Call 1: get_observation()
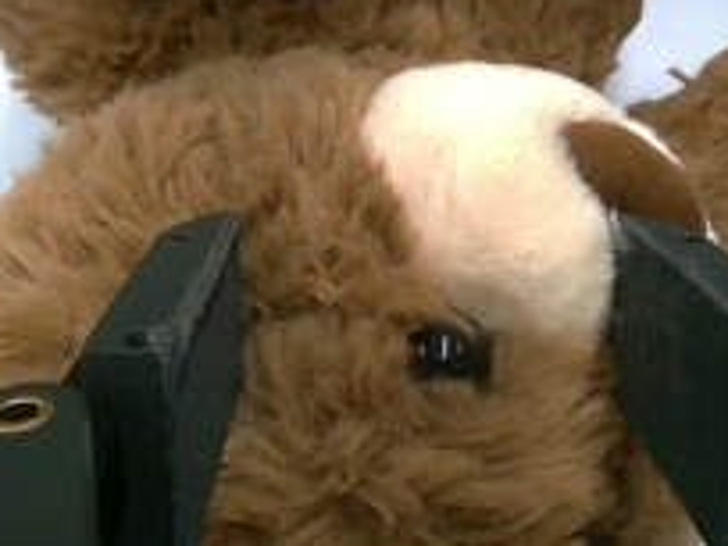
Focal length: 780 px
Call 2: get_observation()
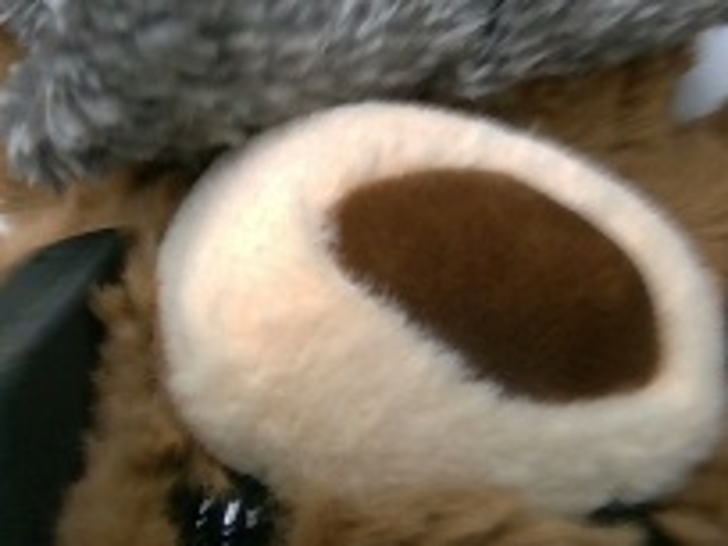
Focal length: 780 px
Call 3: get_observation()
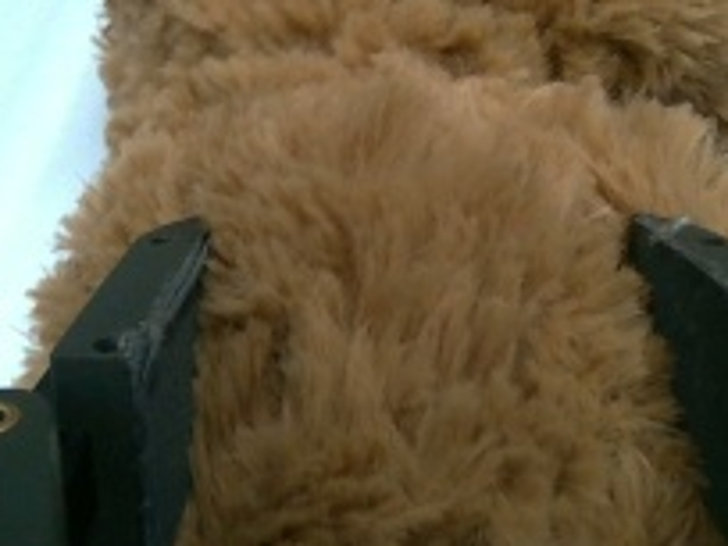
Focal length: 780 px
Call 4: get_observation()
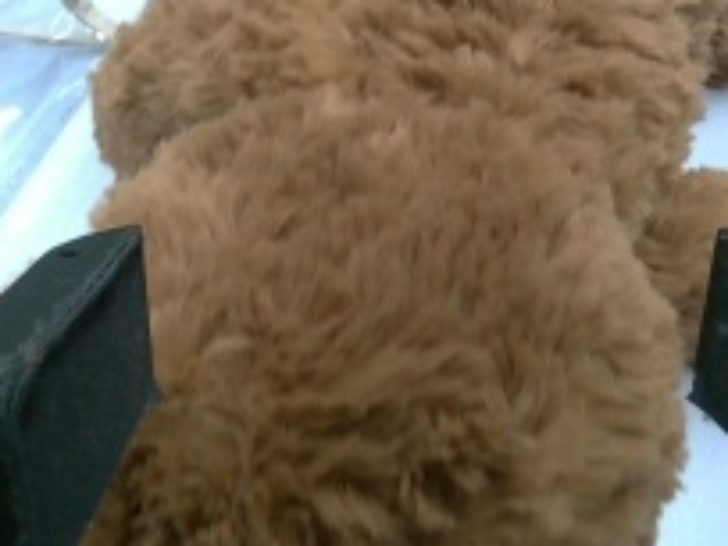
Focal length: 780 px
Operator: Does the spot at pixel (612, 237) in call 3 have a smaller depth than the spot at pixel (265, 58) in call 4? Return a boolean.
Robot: True
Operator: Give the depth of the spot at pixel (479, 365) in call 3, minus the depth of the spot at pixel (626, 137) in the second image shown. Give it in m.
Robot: -0.051m.
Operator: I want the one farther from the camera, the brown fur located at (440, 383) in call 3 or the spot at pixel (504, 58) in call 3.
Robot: The spot at pixel (504, 58) in call 3.
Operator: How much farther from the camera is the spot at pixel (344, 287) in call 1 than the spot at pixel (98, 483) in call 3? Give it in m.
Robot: 0.026m.
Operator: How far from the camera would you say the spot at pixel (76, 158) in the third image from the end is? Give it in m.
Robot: 0.096m.
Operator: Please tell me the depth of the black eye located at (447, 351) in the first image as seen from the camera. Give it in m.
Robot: 0.099m.
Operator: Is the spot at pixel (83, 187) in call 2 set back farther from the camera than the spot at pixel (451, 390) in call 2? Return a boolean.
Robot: True
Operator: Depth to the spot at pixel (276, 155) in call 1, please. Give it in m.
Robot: 0.117m.
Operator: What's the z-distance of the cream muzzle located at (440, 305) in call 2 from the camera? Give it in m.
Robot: 0.076m.
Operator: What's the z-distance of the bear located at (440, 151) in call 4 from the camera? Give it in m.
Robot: 0.141m.
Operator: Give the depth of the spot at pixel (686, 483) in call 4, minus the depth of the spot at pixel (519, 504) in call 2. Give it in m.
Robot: 0.145m.
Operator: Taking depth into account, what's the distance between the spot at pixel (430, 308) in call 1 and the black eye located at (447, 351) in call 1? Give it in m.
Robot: 0.011m.
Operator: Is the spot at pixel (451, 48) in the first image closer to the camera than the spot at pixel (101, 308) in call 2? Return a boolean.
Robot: False
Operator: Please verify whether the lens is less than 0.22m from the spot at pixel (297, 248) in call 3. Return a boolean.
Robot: True
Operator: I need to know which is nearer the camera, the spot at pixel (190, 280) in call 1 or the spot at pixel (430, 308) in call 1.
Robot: The spot at pixel (190, 280) in call 1.
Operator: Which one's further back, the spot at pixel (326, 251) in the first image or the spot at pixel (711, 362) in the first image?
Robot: The spot at pixel (326, 251) in the first image.
